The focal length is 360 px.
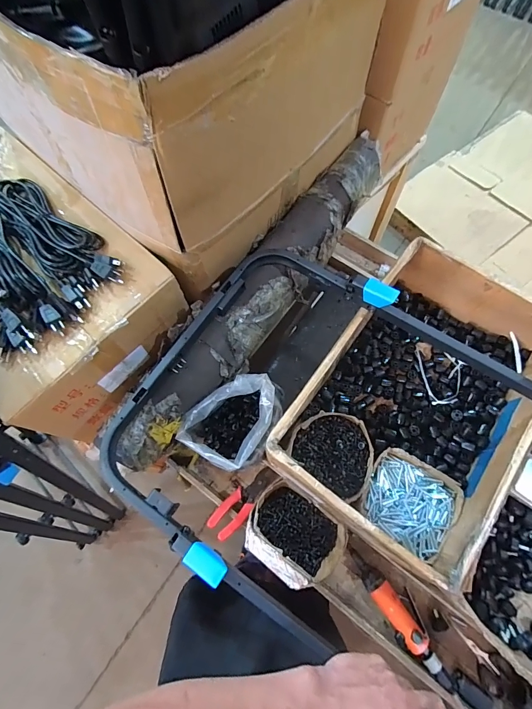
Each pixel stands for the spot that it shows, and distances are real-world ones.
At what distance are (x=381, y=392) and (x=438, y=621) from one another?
0.43 meters

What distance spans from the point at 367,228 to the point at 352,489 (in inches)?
41.80

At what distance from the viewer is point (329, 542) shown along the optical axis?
67.7 centimetres

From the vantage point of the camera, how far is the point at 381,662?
0.42 m

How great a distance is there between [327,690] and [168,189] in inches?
24.41

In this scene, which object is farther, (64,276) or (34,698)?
(34,698)

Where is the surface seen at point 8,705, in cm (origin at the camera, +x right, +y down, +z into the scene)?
(-78.6, 107.4, 109.0)

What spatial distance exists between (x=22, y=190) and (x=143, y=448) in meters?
0.52

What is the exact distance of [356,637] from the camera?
43.23 inches

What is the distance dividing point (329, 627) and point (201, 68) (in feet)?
4.38

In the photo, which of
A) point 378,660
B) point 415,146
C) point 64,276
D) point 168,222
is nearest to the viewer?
point 378,660

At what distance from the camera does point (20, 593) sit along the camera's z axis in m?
1.28

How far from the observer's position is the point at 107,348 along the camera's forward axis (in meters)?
0.58

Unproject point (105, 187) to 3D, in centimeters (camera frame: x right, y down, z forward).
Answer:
(-24.0, -25.1, 53.5)

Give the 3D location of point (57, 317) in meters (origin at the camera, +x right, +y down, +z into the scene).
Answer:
(-0.329, -0.058, 0.562)

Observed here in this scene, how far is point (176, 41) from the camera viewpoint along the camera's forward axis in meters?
0.35

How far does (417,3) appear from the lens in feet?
1.99

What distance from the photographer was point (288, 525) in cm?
68.1

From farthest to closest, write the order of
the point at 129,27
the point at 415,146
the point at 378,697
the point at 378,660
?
the point at 415,146
the point at 378,660
the point at 378,697
the point at 129,27

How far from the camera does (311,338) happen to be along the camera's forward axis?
843mm

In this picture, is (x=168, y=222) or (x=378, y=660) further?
(x=168, y=222)

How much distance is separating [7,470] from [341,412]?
59.2 cm

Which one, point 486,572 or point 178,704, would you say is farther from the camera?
point 486,572
